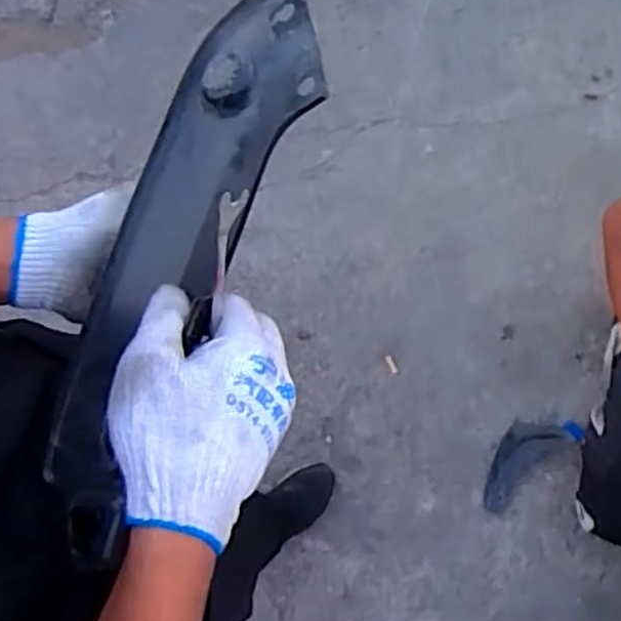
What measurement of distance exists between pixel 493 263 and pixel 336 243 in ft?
1.24

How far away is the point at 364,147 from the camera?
188.0 cm

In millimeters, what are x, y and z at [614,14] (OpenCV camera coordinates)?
(776, -755, 1898)

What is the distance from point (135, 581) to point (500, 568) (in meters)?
1.46

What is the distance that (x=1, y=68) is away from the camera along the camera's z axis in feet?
6.46

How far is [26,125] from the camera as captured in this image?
1.88 meters

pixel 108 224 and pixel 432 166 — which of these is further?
pixel 432 166

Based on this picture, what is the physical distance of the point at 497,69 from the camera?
73.93 inches

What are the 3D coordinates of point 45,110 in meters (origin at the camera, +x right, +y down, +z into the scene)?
(-0.671, -0.508, 1.900)

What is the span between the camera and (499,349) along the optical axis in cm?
173.6

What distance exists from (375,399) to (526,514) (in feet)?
1.39

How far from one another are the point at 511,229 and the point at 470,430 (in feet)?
1.62

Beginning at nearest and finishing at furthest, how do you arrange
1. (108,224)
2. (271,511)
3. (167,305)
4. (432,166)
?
(167,305)
(108,224)
(271,511)
(432,166)

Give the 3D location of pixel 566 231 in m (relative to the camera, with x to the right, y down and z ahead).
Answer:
(0.612, -0.190, 1.787)

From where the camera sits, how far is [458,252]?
180.0 cm

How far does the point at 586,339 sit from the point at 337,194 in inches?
26.85

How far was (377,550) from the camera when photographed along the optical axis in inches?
66.65

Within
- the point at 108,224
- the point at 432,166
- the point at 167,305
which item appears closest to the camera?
the point at 167,305

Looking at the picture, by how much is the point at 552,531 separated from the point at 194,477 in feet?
4.87

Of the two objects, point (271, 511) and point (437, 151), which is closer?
point (271, 511)

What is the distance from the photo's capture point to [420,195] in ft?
6.02

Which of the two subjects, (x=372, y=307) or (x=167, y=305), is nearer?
(x=167, y=305)

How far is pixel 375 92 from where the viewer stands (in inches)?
73.95
